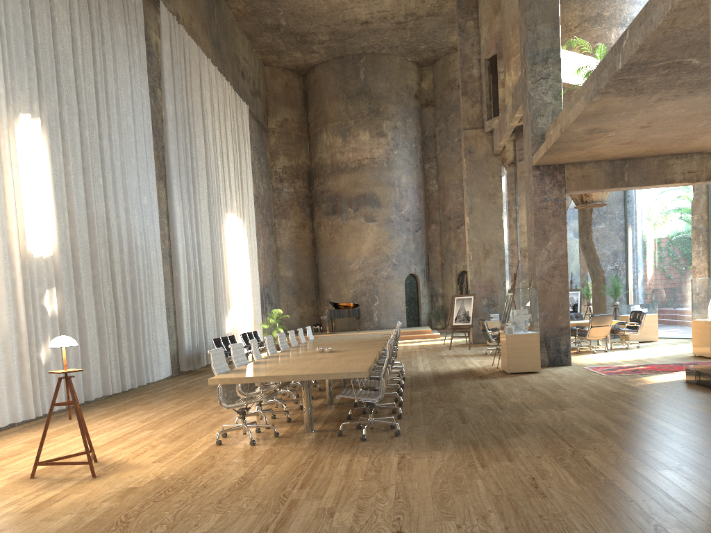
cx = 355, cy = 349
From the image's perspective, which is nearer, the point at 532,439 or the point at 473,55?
the point at 532,439

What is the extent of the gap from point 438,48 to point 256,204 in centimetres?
994

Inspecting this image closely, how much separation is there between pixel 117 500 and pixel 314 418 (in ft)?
10.9

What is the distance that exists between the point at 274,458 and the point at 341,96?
22381mm

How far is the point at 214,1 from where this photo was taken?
18.9 metres

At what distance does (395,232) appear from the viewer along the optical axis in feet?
83.4

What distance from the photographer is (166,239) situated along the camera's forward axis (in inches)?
558

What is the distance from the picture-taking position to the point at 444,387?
987 cm

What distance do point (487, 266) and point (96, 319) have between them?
11898mm

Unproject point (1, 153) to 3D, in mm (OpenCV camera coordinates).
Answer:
(-4813, -2662, 8286)

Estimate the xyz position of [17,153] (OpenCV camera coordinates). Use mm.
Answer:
(-4768, -2767, 8614)

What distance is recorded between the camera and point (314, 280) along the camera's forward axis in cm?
2727

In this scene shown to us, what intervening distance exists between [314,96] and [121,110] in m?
15.8

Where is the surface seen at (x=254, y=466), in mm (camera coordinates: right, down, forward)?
(-922, 1068, 5566)

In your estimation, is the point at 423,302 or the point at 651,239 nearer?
the point at 423,302

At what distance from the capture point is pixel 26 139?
8.81m

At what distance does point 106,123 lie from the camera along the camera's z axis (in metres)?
11.2

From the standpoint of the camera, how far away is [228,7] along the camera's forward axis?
66.9 ft

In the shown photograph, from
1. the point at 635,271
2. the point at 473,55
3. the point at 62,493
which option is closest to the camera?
the point at 62,493

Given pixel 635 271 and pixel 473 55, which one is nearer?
pixel 473 55

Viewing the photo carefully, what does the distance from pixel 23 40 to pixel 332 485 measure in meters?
8.22

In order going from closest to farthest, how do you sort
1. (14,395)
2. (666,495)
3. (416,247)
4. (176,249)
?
(666,495)
(14,395)
(176,249)
(416,247)

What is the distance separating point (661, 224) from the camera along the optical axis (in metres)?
33.2
